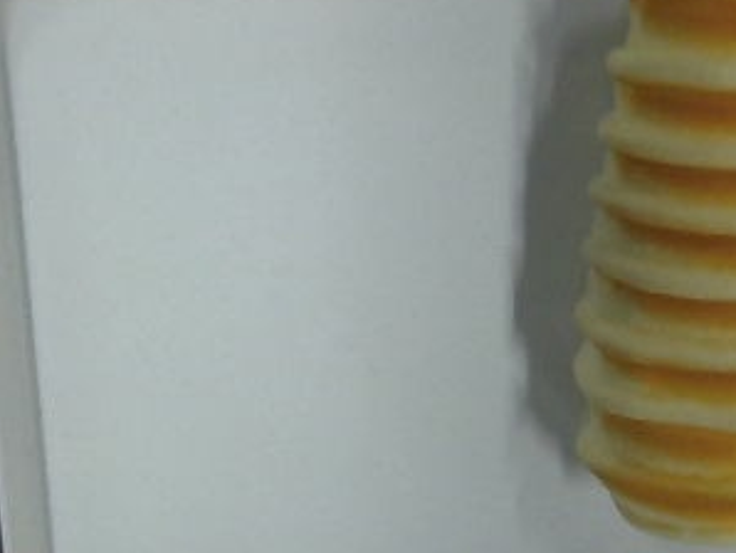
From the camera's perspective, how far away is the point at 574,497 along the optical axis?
1.100 feet

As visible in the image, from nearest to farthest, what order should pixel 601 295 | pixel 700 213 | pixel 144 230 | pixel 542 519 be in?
1. pixel 700 213
2. pixel 601 295
3. pixel 144 230
4. pixel 542 519

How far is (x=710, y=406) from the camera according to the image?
0.895 ft

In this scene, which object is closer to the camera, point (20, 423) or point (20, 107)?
point (20, 107)

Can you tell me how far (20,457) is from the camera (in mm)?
328

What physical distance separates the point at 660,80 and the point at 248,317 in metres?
0.13

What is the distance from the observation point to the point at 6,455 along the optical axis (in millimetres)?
325

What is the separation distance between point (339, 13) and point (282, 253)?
2.60 inches

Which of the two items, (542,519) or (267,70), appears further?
(542,519)

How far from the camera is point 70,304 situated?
314mm

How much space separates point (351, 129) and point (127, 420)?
10.7 centimetres

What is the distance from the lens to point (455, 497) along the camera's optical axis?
1.100 feet

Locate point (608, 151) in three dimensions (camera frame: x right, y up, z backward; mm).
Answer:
(57, 30, -276)

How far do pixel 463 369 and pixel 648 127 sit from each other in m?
0.09

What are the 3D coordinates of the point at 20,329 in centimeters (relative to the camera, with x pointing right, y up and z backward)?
(-9.7, -1.5, -31.6)

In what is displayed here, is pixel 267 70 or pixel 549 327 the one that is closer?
pixel 267 70

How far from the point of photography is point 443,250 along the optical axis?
30.8cm

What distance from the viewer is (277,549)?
1.122ft

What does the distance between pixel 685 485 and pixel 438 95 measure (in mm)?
111

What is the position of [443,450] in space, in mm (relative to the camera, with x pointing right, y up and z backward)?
(21, -49, -330)

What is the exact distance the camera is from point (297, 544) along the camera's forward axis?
1.119 feet

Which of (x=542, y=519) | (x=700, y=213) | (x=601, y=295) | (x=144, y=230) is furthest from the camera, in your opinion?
(x=542, y=519)
